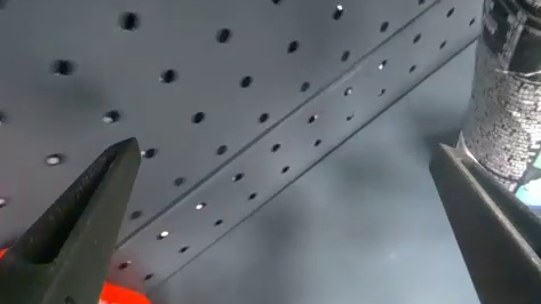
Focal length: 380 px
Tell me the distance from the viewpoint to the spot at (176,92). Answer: About 14.3 cm.
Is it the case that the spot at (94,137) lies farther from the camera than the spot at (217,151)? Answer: no
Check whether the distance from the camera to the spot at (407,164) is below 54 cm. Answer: yes
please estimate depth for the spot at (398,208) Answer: That's 20.9 cm.
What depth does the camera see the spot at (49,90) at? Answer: Roughly 11.4 cm.
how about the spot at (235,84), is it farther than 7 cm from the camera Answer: yes
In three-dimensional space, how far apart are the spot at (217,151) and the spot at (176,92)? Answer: They're about 4.4 cm apart.
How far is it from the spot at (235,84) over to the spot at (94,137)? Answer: Estimated: 5.9 cm.
